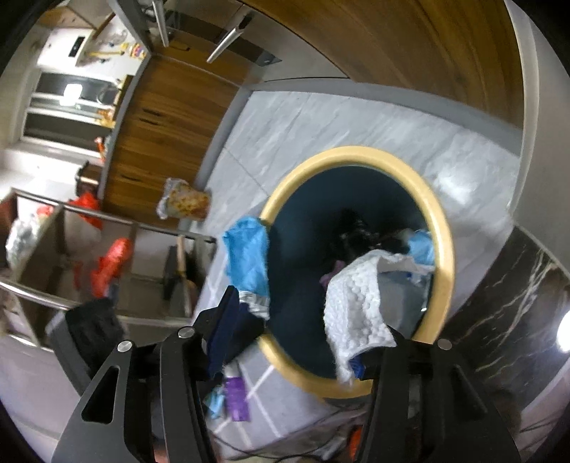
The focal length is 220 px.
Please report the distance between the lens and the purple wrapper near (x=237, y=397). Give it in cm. 29.9
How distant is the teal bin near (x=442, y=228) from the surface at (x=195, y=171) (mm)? 1546
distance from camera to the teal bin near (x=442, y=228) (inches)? 4.9
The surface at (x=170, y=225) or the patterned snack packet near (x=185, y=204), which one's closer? patterned snack packet near (x=185, y=204)
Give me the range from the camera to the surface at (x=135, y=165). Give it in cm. 116.3
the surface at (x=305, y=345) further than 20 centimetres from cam yes
